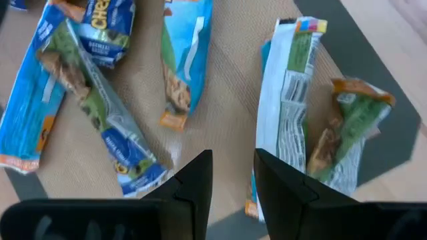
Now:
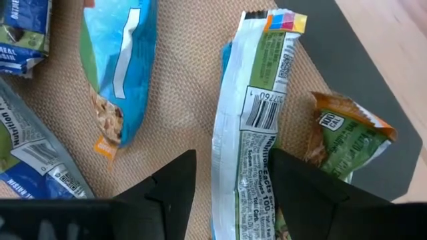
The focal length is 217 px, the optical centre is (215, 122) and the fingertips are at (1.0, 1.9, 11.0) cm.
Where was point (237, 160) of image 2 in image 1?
[278, 126]
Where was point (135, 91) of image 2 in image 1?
[197, 76]
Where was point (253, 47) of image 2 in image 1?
[289, 42]
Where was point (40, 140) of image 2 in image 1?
[119, 114]
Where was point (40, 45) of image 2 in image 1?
[126, 43]
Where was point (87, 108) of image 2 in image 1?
[155, 93]
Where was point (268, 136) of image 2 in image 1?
[301, 108]
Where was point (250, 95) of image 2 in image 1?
[288, 76]
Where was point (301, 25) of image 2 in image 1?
[323, 27]
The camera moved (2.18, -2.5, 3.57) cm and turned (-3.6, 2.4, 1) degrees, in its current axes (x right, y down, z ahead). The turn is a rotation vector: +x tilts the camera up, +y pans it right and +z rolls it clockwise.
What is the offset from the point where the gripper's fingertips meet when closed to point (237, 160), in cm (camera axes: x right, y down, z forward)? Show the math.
Same point in image 1: (278, 126)
Lens distortion: small
With the camera's turn undone = (278, 126) rotated by (3.6, -2.4, -1) degrees = (268, 111)
Shift in y = 111 - 160 = -49 px
Pixels from centre = 111 - 122 = -11 px
Depth = (focal length * move down - pixels from centre * move ahead) / shift = (217 * (-2.5) - (-11) * 3.57) / (-49) = (-542.5 - (-39.27)) / (-49) = -503.23 / (-49) = 10.3 cm
Right of the camera = (x - centre x) * depth / focal length = (237 - 215) * 10.3 / 217 = 1.0 cm
Down from the camera = (y - centre y) * depth / focal length = (160 - 122) * 10.3 / 217 = 1.8 cm
Offset = (right, down, depth) - fingertips = (1.0, 1.8, 10.3) - (1.0, 1.9, 11.0) = (0.0, -0.1, -0.7) cm
Between the fingers? yes
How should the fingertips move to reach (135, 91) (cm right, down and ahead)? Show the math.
Same point in image 1: (197, 76)
Lens distortion: small
With the camera's turn undone = (197, 76) rotated by (3.6, -2.4, -1) degrees = (187, 62)
Shift in x = 187 - 135 = 52 px
Pixels from centre = 187 - 215 = -28 px
Depth = (focal length * move right - pixels from centre * move ahead) / shift = (217 * 2.18 - (-28) * 3.57) / 52 = (473.06 - (-99.96)) / 52 = 573.02 / 52 = 11.0 cm
Right of the camera = (x - centre x) * depth / focal length = (135 - 215) * 11.0 / 217 = -4.1 cm
Down from the camera = (y - centre y) * depth / focal length = (91 - 122) * 11.0 / 217 = -1.6 cm
Offset = (right, down, depth) - fingertips = (-4.1, -1.6, 11.0) - (1.0, 1.9, 11.0) = (-5.1, -3.5, 0.0) cm
Between the fingers? no
